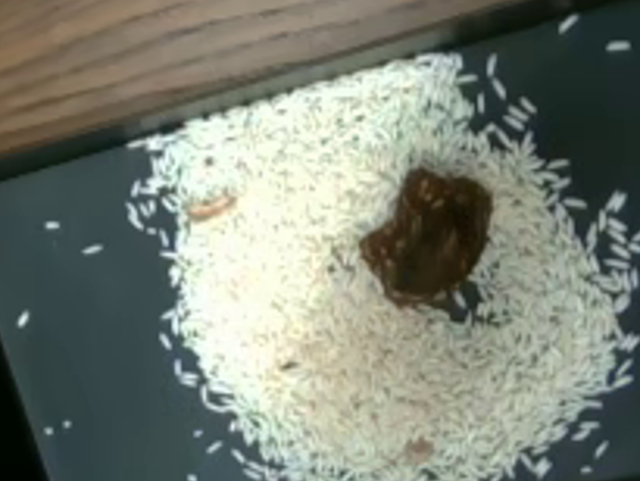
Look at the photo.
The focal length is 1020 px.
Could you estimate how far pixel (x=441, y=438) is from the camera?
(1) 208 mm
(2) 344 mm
2
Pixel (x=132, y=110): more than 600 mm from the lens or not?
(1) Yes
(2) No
2
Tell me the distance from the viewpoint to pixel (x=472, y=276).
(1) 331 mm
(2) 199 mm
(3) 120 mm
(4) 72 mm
1
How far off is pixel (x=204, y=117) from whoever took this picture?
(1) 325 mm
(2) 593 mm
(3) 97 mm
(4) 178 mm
1
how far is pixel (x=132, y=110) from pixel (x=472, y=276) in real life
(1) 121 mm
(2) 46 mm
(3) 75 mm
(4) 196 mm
1
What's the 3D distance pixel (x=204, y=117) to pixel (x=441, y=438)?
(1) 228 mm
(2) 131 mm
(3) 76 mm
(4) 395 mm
2
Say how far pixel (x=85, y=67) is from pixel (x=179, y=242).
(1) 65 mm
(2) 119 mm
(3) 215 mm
1
